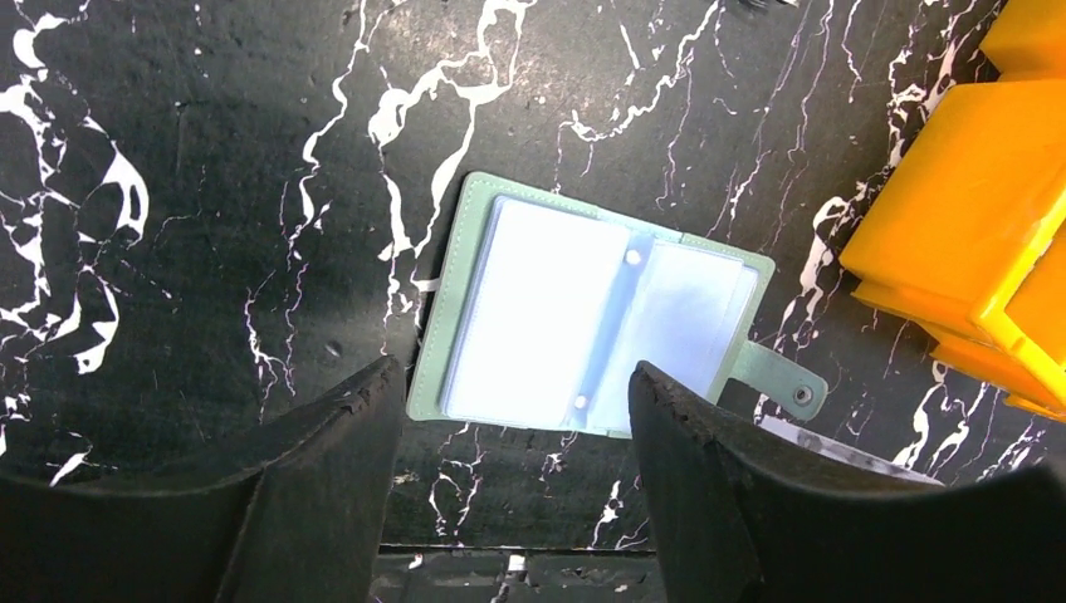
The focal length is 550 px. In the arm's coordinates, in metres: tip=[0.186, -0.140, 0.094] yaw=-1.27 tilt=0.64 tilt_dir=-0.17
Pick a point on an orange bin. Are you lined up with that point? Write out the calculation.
Orange bin: at (953, 254)
Where the gripper would land, going straight down: (454, 293)
Offset right in the image ≈ 0.203 m
Offset up in the image ≈ 0.014 m
Image right, in the arm's axes = (cos(yaw), sin(yaw)) = (cos(-1.27), sin(-1.27)) = (0.296, -0.955)
Image up, in the arm's axes = (-sin(yaw), cos(yaw)) = (0.955, 0.296)
Move = offset right × image right + offset up × image up = 0.203 × (0.296, -0.955) + 0.014 × (0.955, 0.296) = (0.073, -0.190) m
New position = tip + move = (0.186, -0.140) + (0.073, -0.190) = (0.259, -0.330) m
Length of the move = √(0.073² + (-0.190)²) = 0.204 m
Lined up (within 0.02 m)? 0.204 ≥ 0.02, so no
